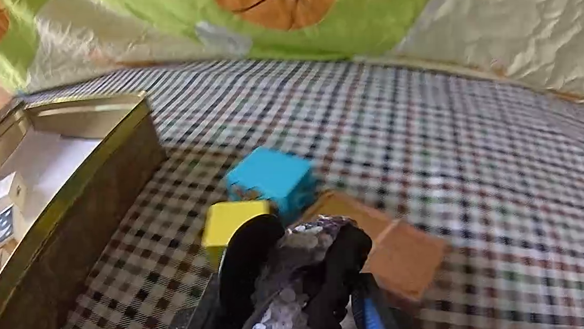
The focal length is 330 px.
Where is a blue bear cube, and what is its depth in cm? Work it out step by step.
Location: (269, 175)
Endpoints: (236, 166), (314, 199)
Size in the image = √((314 - 236)² + (199 - 166)²) = 85 px
Real size ≈ 4.6 cm
Distance = focal length · real size / size in the image = 330 · 4.6 / 85 = 17.9 cm
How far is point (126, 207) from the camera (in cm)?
20.1
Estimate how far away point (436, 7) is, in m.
0.261
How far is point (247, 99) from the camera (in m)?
0.301
